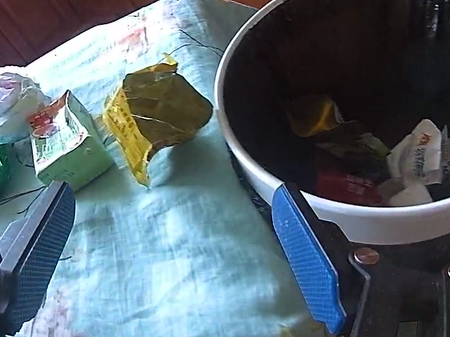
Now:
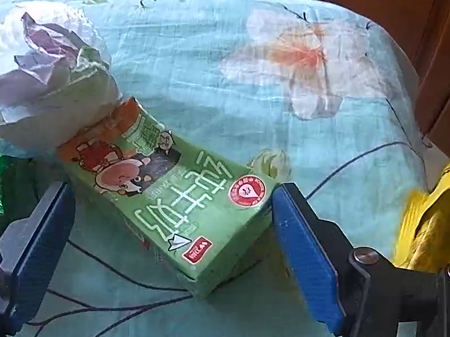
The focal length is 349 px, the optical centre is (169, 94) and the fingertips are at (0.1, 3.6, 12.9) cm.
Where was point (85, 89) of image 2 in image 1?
[28, 100]
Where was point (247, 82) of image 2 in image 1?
[107, 62]
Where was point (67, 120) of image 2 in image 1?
[24, 117]
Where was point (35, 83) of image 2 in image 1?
[4, 105]
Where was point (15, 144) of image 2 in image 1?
[5, 135]
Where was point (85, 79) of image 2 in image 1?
[27, 95]
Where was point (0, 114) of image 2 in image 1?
out of view
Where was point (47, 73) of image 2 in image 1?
[8, 98]
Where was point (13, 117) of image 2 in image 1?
[0, 123]
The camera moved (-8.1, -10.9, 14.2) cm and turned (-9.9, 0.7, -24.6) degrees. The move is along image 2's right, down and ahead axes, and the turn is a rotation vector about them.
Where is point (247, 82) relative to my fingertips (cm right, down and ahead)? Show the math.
Match in image 1: (107, 62)
Lens distortion: small
Without the rotation = (107, 62) rotated by (9.9, -0.7, 24.6) degrees = (133, -24)
Parallax in x = 133 - 247 = -114 px
Pixels from centre = 133 - 169 = -36 px
Depth = (focal length * move right - pixels from centre * move ahead) / parallax = (349 * (-8.1) - (-36) * 14.2) / (-114) = (-2826.9 - (-511.2)) / (-114) = -2315.7 / (-114) = 20.3 cm
Right of the camera = (x - centre x) * depth / focal length = (247 - 169) * 20.3 / 349 = 4.5 cm
Down from the camera = (y - centre y) * depth / focal length = (82 - 94) * 20.3 / 349 = -0.7 cm
Offset = (right, down, depth) - fingertips = (4.5, -0.7, 20.3) - (0.1, 3.6, 12.9) = (4.4, -4.3, 7.4) cm
If I closed now, would that point be between the fingertips? no
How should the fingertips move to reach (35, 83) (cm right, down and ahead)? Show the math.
Match in image 1: (4, 105)
Lens distortion: too large to triangulate
Estimated depth ~ 13.7 cm
Right of the camera ~ -5.5 cm
Down from the camera ~ -0.4 cm
Offset = (right, down, depth) - fingertips = (-5.5, -0.4, 13.7) - (0.1, 3.6, 12.9) = (-5.6, -4.0, 0.8) cm
If I closed now, would that point be between the fingertips? no
